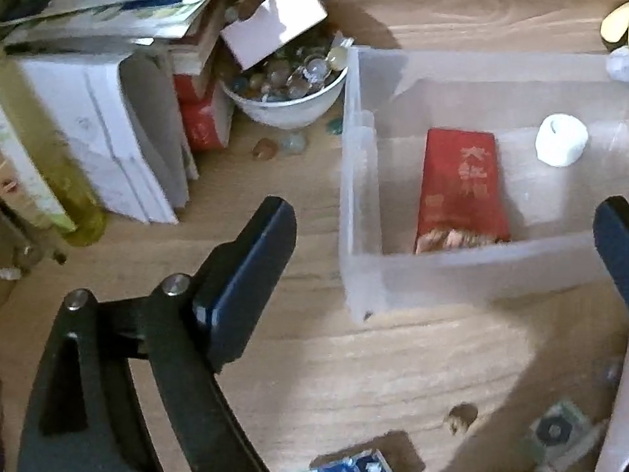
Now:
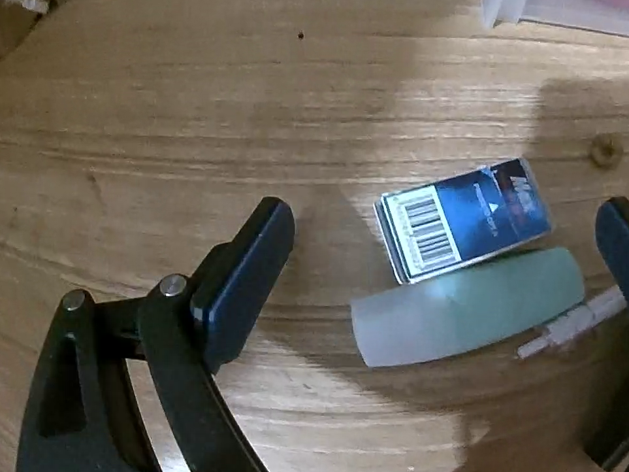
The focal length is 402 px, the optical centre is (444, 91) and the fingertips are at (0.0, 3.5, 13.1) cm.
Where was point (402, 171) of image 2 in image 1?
[303, 447]
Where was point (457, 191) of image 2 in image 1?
out of view
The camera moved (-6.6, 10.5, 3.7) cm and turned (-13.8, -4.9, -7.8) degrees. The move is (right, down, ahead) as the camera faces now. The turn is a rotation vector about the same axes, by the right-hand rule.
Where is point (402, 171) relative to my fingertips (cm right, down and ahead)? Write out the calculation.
Same point in image 1: (303, 447)
Lens distortion: too large to triangulate
Depth ≈ 14.1 cm
Right of the camera = (x - centre x) · depth / focal length = (402 - 444) · 14.1 / 402 = -1.5 cm
Down from the camera = (y - centre y) · depth / focal length = (171 - 91) · 14.1 / 402 = 2.8 cm
From the fingertips = (right, down, depth) - fingertips = (-1.5, 2.8, 14.1) - (0.0, 3.5, 13.1) = (-1.5, -0.7, 1.0) cm
Between the fingers? maybe
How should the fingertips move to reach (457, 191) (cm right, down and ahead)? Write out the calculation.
Same point in image 1: out of view, so can't triangulate
Depth ≈ 11.9 cm
Right of the camera = (x - centre x) · depth / focal length = (457 - 444) · 11.9 / 402 = 0.4 cm
Down from the camera = (y - centre y) · depth / focal length = (191 - 91) · 11.9 / 402 = 3.0 cm
From the fingertips = (right, down, depth) - fingertips = (0.4, 3.0, 11.9) - (0.0, 3.5, 13.1) = (0.4, -0.5, -1.2) cm
Between the fingers? yes
